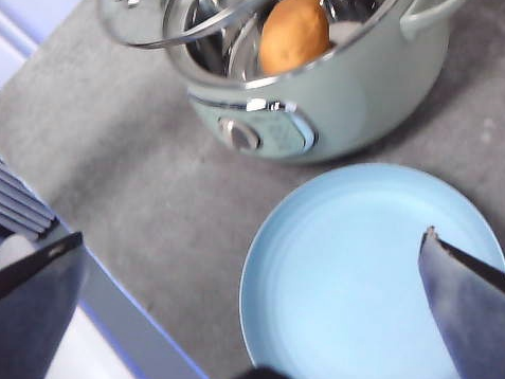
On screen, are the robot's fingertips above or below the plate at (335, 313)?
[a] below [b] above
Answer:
[b]
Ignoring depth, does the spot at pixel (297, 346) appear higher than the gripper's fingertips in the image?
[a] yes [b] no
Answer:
[b]
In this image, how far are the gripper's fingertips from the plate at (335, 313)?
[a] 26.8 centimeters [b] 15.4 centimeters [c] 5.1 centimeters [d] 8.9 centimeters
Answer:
[a]
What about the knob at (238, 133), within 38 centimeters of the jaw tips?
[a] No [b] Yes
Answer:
[b]
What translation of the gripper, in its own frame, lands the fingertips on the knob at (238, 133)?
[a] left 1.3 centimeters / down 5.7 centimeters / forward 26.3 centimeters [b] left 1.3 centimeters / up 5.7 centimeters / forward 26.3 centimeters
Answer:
[a]
